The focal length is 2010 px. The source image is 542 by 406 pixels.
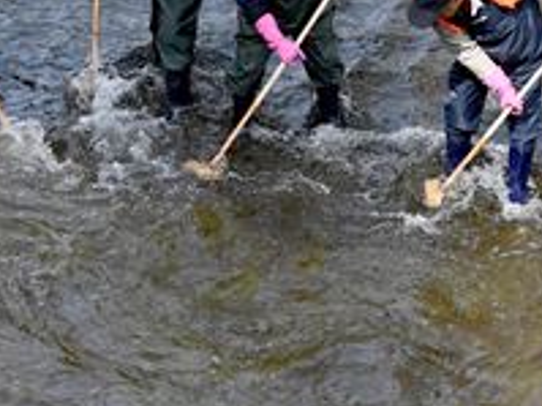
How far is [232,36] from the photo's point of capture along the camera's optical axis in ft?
39.3

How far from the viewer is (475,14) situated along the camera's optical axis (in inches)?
375

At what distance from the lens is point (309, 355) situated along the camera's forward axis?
8.89m

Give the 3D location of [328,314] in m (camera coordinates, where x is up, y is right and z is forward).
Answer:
(-0.51, 0.26, 9.21)

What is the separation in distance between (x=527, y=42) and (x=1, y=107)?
3.07 m

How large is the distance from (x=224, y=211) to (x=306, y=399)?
71.4 inches

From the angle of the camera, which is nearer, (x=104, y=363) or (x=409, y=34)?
(x=104, y=363)

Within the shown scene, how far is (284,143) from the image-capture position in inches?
427

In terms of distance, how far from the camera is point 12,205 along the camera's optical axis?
10135 millimetres

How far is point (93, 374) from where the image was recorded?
8715 millimetres

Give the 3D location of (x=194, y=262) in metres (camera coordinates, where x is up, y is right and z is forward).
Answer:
(-0.29, -0.37, 9.65)

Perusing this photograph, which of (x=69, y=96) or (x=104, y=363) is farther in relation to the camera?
(x=69, y=96)

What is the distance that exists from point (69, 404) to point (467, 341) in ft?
5.91

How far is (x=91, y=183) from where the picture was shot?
10.4 metres

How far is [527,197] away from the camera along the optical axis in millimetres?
10102

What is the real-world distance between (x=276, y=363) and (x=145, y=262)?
1.10m

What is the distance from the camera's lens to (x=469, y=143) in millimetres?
10147

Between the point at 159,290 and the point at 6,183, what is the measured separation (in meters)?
1.38

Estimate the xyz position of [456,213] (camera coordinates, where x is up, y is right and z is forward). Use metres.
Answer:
(-0.05, 0.92, 10.09)

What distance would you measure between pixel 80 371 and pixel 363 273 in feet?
5.14

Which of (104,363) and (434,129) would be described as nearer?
(104,363)
